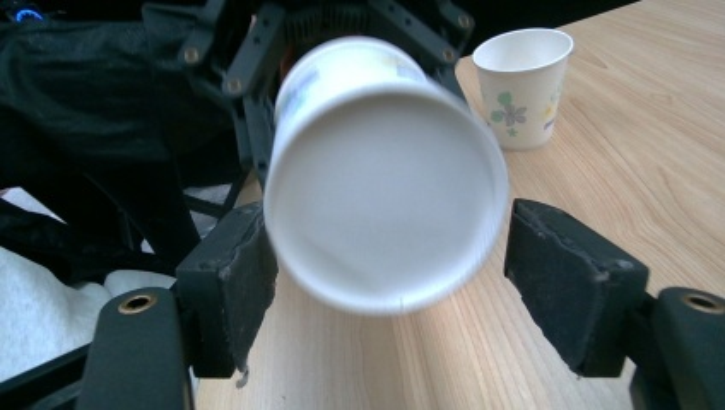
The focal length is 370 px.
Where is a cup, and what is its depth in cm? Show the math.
Position in the image: (520, 58)
Edges: (523, 29), (523, 149)
Size in the image = 149 - 29 = 120 px
Actual size ≈ 10.1 cm
Depth = focal length · actual size / size in the image = 370 · 10.1 / 120 = 31.1 cm
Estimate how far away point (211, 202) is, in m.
1.365
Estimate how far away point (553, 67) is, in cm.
26.8
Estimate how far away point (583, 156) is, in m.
0.299
